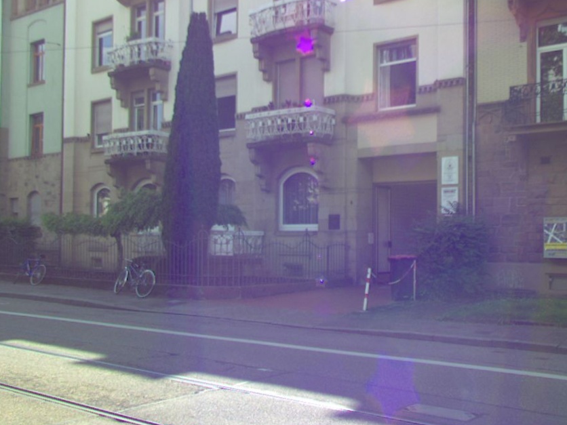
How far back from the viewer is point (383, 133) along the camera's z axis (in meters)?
20.2

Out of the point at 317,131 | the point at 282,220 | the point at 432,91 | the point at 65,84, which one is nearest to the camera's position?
the point at 432,91

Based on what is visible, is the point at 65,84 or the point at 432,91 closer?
the point at 432,91

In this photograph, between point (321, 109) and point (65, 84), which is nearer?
point (321, 109)

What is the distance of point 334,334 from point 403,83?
13.9m

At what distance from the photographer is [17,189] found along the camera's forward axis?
1328 inches

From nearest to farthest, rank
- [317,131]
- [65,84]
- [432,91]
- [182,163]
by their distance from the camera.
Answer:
[182,163] < [432,91] < [317,131] < [65,84]

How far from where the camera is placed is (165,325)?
12.8 metres

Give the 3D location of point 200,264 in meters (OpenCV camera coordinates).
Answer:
(-2.22, 1.37, 18.26)

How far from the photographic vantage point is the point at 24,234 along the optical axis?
29.4 meters

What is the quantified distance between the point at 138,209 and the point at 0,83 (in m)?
19.0

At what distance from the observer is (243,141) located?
79.8 ft

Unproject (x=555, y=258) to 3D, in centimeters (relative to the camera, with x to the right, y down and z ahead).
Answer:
(682, 112, 1671)

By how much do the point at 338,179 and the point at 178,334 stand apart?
10776mm

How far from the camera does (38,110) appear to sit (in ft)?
108

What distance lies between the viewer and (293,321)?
13.4 m

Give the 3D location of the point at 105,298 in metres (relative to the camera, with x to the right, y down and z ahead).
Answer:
(-4.55, 2.15, 17.57)

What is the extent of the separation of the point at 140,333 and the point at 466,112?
11459 mm

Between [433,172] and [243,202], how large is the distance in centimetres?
728

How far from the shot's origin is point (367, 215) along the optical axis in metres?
21.2

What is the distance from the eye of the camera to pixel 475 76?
61.5 feet

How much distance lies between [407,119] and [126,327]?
35.9ft

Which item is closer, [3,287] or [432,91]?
[432,91]
